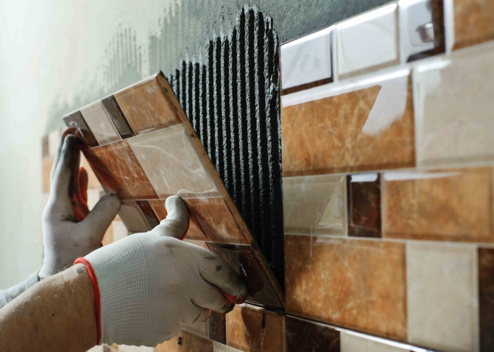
With the gripper opened to 20 centimetres, will the white work glove @ [157, 283] fit between the fingers?
A) No
B) Yes
Answer: B
Any idea how far the red stripe on glove cuff @ [96, 294] is from the white work glove @ [157, 283]?
A) 6.1 centimetres
B) 10.5 centimetres
C) 3.5 centimetres
D) 18.1 centimetres
Answer: A
How much does the red stripe on glove cuff measure along its longest side?
A) 34.1 centimetres
B) 17.2 centimetres
C) 8.7 centimetres
Answer: C
